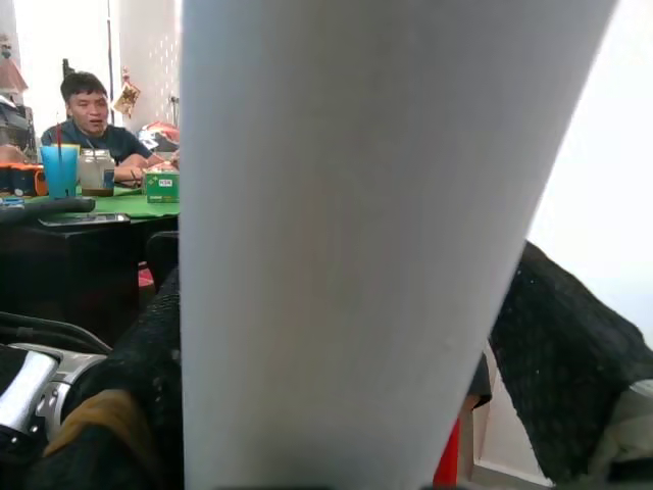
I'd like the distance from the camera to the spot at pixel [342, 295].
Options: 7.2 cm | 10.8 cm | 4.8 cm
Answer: 4.8 cm
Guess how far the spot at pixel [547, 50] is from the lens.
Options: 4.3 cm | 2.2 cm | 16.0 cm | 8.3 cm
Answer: 4.3 cm
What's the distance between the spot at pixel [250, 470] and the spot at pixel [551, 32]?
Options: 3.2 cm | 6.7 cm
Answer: 6.7 cm
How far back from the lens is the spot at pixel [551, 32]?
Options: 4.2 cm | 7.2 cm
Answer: 4.2 cm
